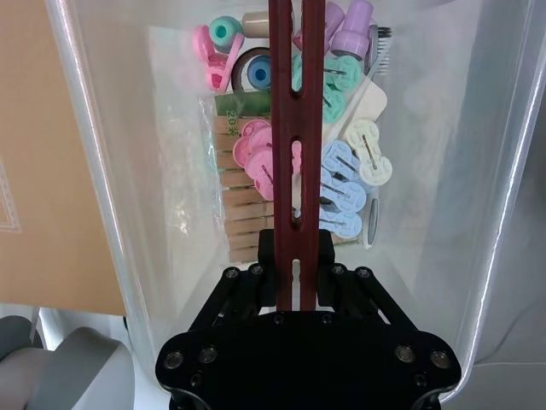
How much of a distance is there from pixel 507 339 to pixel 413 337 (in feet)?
4.023

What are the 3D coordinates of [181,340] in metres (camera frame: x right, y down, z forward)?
(-0.031, 0.046, 0.115)

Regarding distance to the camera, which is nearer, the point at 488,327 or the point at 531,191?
the point at 531,191

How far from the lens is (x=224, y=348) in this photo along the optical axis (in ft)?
0.366

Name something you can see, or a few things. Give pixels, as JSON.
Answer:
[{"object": "reddish-brown handle bar", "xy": [296, 129]}]

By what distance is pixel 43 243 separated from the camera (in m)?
0.479

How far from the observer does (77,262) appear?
484mm

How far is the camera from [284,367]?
105 millimetres

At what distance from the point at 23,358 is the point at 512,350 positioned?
1308mm

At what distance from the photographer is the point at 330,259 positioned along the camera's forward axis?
6.23 inches

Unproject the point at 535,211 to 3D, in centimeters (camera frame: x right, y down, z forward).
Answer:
(72.6, 1.6, 91.1)

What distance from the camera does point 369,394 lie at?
9.7 centimetres

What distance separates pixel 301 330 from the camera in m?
0.118

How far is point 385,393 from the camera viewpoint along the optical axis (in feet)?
0.318

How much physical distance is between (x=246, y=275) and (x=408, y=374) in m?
0.075

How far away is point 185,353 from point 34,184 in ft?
1.465

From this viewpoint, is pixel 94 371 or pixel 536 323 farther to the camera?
pixel 536 323

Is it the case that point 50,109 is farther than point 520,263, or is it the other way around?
point 520,263
